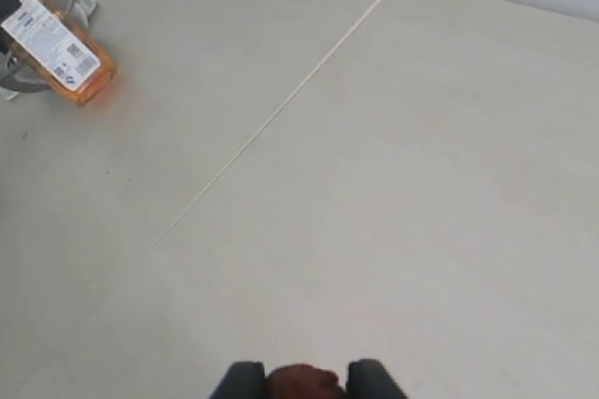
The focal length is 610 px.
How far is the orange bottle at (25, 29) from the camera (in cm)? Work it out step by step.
Physical size ≈ 9.0 cm
Edges: (10, 47), (51, 1)
Size in pixels = sqrt((51 - 10)^2 + (47 - 1)^2) = 62 px
Depth = focal length * physical size / size in pixels = 610 * 9.0 / 62 = 88.5 cm
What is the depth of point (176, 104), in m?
0.804
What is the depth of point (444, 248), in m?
0.448
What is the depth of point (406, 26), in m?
0.614
